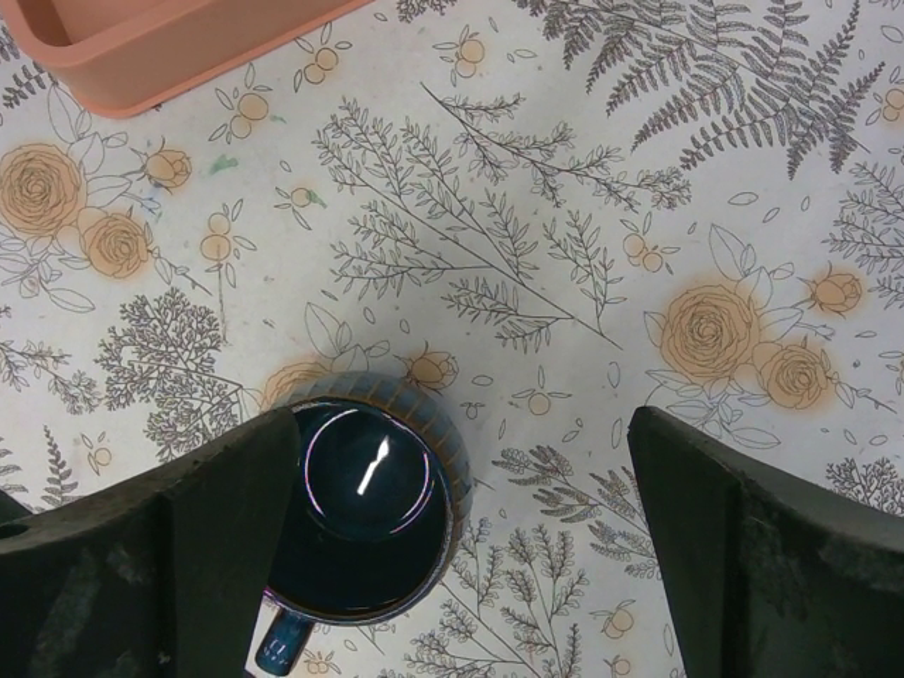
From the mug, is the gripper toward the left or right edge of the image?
right
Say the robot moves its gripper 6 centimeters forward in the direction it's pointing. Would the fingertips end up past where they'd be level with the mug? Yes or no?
yes
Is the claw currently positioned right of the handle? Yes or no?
yes
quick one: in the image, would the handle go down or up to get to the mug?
up
